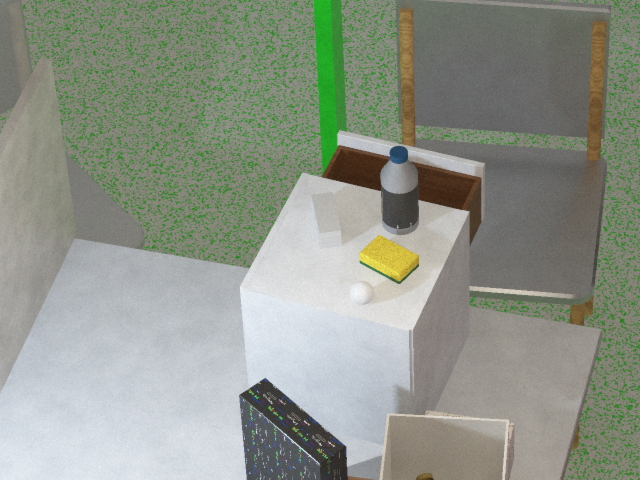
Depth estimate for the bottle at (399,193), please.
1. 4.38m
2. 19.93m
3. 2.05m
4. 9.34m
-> 1
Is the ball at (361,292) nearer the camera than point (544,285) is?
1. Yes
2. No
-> 1
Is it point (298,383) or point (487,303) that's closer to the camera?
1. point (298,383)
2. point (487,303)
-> 1
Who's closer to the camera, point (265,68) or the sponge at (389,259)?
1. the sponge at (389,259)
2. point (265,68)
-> 1
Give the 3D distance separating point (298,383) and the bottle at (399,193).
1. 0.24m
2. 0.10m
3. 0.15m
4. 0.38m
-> 4
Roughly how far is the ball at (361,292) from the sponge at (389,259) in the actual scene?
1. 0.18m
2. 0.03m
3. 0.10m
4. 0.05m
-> 3
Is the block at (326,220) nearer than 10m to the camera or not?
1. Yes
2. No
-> 1
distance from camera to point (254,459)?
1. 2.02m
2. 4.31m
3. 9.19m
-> 2
